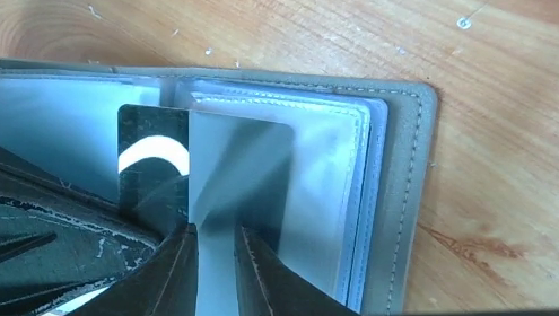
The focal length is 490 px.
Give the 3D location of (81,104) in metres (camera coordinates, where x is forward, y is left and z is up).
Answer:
(0.152, 0.064, 0.017)

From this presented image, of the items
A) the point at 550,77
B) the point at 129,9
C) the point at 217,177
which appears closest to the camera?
the point at 550,77

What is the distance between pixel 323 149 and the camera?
0.14m

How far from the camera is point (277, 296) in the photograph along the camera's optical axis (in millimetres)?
89

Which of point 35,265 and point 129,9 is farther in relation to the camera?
point 129,9

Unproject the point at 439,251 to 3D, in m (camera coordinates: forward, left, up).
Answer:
(0.141, -0.045, -0.026)

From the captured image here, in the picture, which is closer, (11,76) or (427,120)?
(427,120)

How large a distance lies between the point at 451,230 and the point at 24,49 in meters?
0.18

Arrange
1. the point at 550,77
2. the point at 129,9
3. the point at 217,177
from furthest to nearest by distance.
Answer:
the point at 129,9, the point at 217,177, the point at 550,77

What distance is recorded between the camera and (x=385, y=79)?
0.14 meters

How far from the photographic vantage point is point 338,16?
0.466ft

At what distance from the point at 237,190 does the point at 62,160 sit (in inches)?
2.48

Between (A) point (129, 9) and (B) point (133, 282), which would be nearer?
(B) point (133, 282)

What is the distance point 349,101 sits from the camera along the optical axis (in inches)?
5.22

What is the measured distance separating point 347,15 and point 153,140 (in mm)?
68

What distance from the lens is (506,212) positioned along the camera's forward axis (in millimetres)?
133

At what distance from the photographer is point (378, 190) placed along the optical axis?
0.14 m

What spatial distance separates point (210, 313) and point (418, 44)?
103mm

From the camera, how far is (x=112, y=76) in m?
0.15

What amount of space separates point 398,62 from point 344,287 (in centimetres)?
6.4

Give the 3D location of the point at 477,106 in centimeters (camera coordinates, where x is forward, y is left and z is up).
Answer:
(13.2, -5.0, 1.3)

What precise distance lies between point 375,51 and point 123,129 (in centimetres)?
7.8

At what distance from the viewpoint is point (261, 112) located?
13.9 cm
